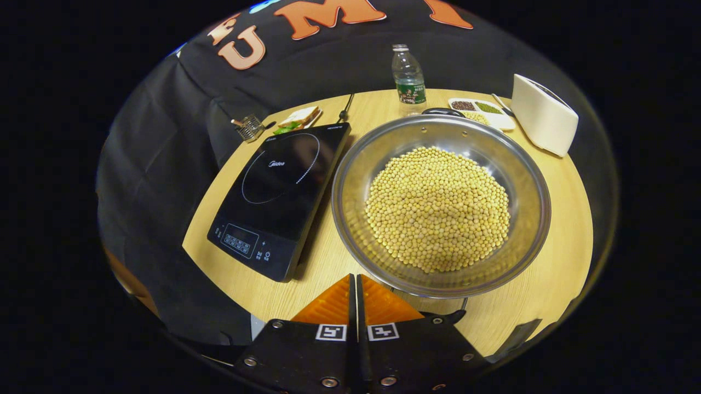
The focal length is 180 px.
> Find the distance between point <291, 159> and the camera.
Approximately 0.297 m.
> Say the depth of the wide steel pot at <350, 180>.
Approximately 0.225 m.
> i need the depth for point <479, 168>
Approximately 0.203 m.
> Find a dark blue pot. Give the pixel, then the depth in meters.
I don't see any dark blue pot in this image.
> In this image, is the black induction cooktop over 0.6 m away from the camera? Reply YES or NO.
NO.
